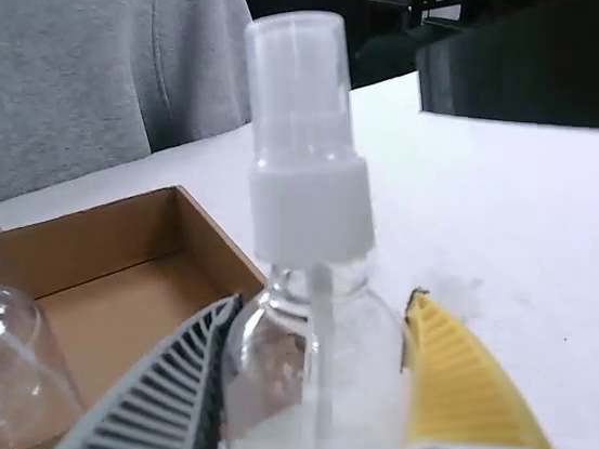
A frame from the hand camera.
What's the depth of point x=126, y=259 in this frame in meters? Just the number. 0.324
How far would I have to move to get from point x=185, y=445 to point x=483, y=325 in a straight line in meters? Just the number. 0.233
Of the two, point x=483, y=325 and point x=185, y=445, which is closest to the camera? point x=185, y=445
